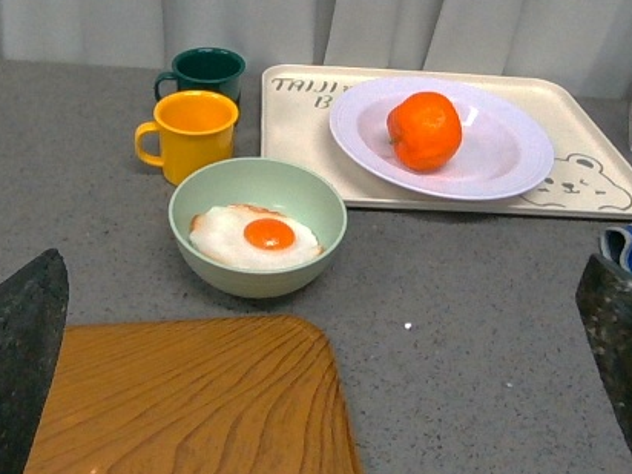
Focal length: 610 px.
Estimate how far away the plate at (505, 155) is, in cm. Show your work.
Real size ≈ 22.4 cm
Opposite edges: (331, 116), (552, 160)
Size in pixels = √((552 - 331)² + (160 - 116)²) = 225 px
Distance from the camera = focal length × real size / size in pixels = 610 × 22.4 / 225 = 60.7 cm
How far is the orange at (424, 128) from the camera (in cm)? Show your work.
Real size ≈ 7.5 cm
Opposite edges: (411, 95), (439, 166)
Size in pixels = √((439 - 411)² + (166 - 95)²) = 76 px
Distance from the camera = focal length × real size / size in pixels = 610 × 7.5 / 76 = 60.2 cm
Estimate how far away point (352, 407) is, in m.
0.384
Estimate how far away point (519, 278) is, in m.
0.495
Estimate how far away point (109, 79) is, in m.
0.749
